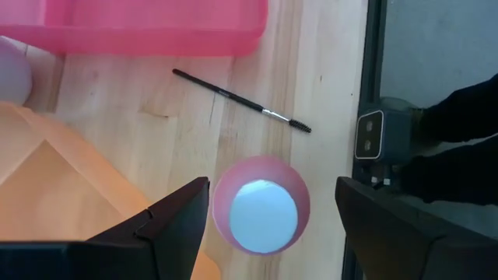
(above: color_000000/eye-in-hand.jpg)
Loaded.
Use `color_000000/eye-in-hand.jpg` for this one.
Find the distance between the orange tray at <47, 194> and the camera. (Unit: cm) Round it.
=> 26 cm.
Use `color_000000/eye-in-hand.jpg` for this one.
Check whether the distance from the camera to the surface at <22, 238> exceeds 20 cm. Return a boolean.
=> True
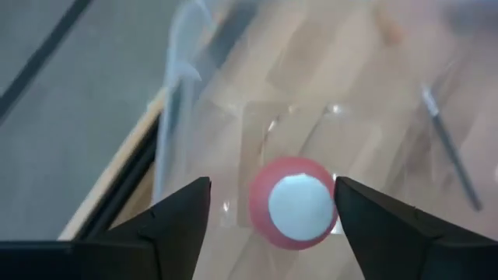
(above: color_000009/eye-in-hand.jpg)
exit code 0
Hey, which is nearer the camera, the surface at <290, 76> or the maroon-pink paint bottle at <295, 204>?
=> The maroon-pink paint bottle at <295, 204>.
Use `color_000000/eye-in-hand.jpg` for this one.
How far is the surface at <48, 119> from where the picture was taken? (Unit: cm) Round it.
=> 27 cm.
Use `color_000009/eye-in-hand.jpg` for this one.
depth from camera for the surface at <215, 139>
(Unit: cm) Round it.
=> 28 cm.
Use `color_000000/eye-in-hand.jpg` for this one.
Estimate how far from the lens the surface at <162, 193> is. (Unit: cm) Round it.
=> 26 cm.
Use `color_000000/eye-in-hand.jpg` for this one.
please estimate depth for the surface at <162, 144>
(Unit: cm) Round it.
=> 26 cm.
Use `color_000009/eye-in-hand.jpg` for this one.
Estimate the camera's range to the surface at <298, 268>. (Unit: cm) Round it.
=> 26 cm.
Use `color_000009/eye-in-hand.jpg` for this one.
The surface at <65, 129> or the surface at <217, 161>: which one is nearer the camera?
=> The surface at <217, 161>.
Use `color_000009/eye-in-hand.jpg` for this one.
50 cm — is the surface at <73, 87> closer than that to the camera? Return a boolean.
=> False
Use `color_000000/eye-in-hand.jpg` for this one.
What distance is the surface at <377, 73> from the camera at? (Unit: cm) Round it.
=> 27 cm.
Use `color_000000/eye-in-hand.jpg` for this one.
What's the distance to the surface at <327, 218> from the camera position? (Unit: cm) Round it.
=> 26 cm.
